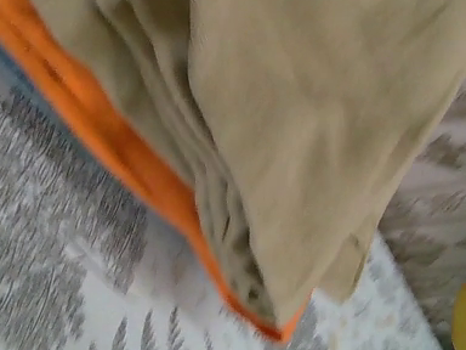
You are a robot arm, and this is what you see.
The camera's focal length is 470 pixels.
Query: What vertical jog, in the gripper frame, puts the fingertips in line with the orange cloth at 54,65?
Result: Up by 22 mm.
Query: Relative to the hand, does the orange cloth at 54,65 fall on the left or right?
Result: Left.
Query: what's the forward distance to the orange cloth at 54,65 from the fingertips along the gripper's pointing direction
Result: 94 mm.
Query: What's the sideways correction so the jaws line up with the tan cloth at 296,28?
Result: Right by 43 mm.
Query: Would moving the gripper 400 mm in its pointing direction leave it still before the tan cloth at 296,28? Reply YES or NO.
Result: NO.
